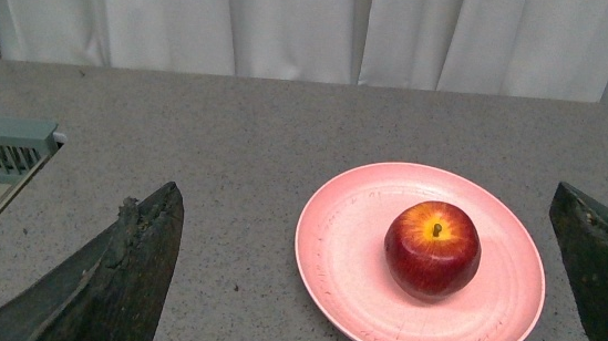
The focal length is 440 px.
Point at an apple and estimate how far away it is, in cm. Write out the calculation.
Location: (433, 249)
Opposite edges: (415, 204), (450, 292)
Size in pixels = sqrt((450 - 415)**2 + (292 - 204)**2) = 95 px
Actual size ~ 7.5 cm
Depth = focal length * actual size / size in pixels = 440 * 7.5 / 95 = 34.7 cm
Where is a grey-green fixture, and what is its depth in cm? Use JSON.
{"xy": [7, 154], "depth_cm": 58.2}
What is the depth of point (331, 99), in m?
0.684
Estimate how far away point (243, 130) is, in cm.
60.1
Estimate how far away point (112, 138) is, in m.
0.575
